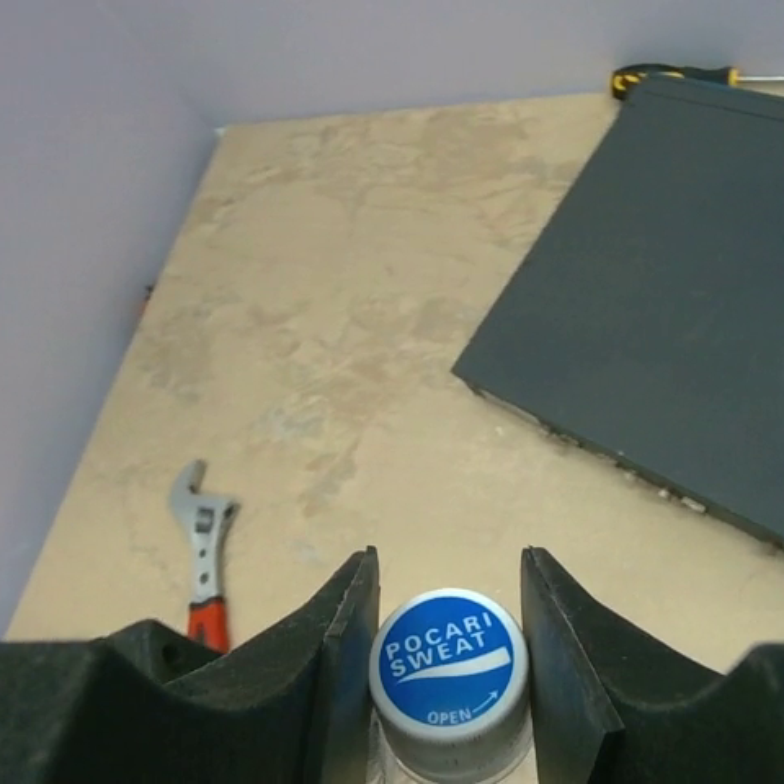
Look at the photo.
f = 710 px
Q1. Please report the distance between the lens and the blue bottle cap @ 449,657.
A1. roughly 120 millimetres

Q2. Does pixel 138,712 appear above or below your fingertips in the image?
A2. below

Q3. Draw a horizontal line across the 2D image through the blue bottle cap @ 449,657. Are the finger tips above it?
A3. yes

